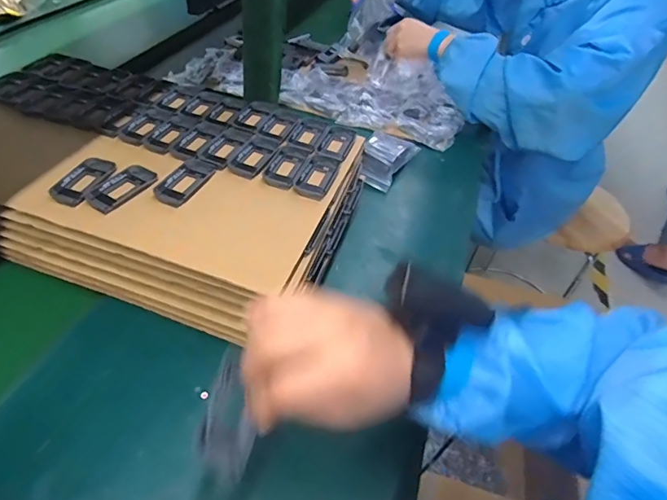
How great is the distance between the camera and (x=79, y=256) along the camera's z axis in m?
0.450

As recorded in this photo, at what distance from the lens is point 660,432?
262 mm

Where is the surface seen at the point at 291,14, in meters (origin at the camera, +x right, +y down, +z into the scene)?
(-0.189, -1.028, 1.980)

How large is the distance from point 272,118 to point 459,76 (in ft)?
1.094

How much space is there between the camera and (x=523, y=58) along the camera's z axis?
0.742 metres

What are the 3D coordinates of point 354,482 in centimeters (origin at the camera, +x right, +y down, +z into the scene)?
(1.5, 19.1, 38.9)

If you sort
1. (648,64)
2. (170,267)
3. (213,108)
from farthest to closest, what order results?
(648,64) > (213,108) > (170,267)

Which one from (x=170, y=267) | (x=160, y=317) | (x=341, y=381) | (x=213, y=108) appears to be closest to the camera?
(x=341, y=381)

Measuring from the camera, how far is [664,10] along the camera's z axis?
690mm

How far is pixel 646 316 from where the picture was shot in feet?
1.283

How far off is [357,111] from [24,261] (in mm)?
550

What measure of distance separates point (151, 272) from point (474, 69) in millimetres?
591

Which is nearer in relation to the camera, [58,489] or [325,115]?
[58,489]

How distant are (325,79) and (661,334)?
695 millimetres

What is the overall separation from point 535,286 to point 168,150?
136.0cm

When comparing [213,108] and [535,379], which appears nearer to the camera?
[535,379]

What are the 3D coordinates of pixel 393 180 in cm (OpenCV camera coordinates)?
(8.4, -10.3, 68.7)

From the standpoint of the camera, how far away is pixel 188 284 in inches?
17.03

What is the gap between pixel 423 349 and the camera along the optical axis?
320mm

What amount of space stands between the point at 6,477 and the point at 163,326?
17.4 cm

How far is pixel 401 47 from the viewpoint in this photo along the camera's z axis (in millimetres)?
825

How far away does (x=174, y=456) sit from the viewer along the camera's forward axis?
1.220ft

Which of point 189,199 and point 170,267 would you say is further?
point 189,199
